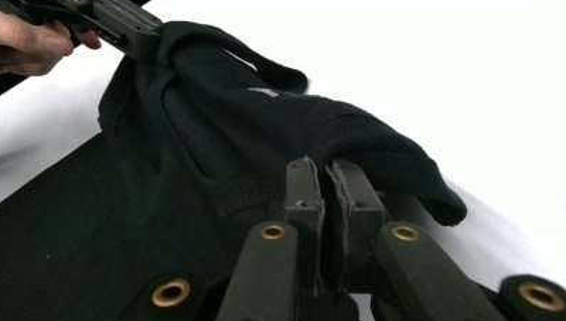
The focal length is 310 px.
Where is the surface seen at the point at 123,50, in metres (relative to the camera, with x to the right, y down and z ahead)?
(-0.102, -0.071, 0.199)

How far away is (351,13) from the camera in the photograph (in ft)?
0.96

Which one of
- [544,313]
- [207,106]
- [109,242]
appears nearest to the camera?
[544,313]

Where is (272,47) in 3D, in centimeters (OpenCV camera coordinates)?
(-1.0, -11.1, 30.2)

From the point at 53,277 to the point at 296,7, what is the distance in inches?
12.89

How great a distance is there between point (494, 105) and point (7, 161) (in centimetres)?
45.9

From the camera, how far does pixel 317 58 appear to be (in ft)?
0.90

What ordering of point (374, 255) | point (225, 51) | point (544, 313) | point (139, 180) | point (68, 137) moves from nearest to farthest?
point (544, 313) < point (374, 255) < point (225, 51) < point (139, 180) < point (68, 137)

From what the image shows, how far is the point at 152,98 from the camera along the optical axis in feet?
0.65

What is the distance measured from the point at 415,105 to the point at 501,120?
2.09 inches

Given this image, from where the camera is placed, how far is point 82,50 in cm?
42.9

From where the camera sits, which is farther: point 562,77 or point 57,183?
point 57,183

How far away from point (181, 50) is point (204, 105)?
1.56 inches

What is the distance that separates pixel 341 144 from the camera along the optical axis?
9.5 centimetres

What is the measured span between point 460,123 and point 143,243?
0.23 metres

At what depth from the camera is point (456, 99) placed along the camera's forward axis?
209mm

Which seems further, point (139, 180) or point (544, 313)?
point (139, 180)

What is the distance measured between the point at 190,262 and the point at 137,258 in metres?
0.04

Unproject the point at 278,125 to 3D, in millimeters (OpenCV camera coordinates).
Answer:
(-2, -15, 129)

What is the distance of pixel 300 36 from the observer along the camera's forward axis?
299 millimetres

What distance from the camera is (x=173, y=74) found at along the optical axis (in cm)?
19.1

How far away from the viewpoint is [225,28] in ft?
1.13

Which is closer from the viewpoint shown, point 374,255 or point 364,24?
point 374,255
